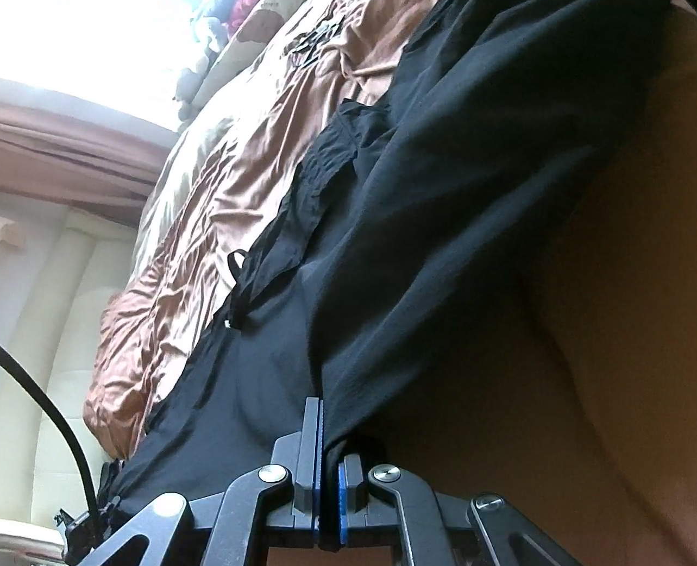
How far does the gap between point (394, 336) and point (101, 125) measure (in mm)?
1818

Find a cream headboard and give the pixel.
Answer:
(54, 338)

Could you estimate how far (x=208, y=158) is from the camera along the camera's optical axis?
84.2 cm

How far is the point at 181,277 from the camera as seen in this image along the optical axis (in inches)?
25.88

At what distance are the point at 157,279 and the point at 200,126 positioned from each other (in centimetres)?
52.5

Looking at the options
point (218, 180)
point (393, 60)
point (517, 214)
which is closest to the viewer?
point (517, 214)

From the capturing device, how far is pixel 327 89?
0.390m

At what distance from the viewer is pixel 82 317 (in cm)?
114.3

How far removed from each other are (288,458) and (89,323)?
1526 mm

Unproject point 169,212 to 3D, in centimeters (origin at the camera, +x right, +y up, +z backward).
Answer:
(-56.8, 24.1, -97.4)

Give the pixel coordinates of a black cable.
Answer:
(5, 359)

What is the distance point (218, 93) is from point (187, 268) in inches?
30.71

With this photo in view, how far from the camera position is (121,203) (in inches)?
57.49

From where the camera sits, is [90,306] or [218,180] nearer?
[218,180]

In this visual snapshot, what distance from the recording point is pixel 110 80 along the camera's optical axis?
122.6cm

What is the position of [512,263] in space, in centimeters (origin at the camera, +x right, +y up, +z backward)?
(4.9, 0.7, -9.3)

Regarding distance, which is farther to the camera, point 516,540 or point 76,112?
point 76,112

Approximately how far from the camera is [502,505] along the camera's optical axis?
0.059 m

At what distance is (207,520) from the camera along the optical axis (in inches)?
2.27
